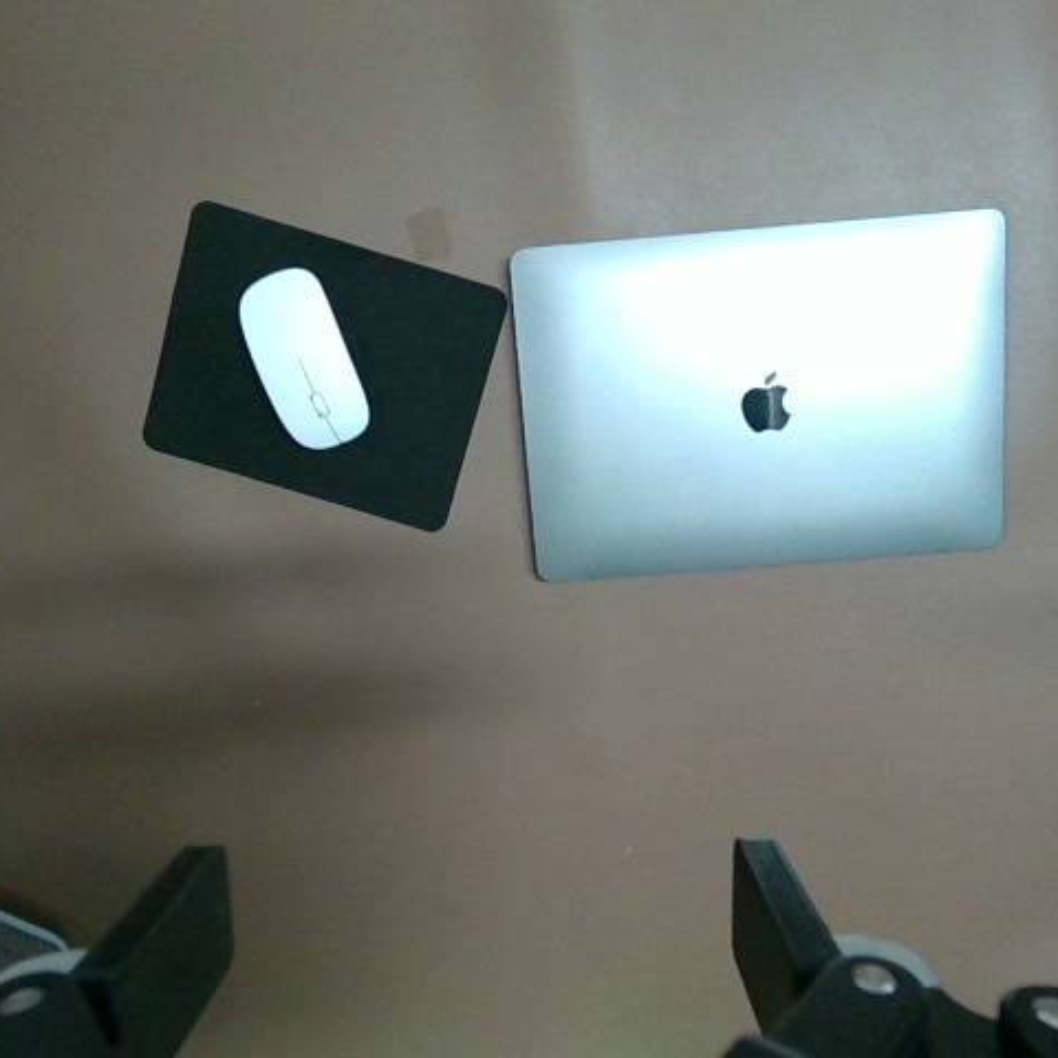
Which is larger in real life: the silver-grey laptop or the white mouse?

the silver-grey laptop

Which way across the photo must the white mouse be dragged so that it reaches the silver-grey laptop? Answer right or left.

right

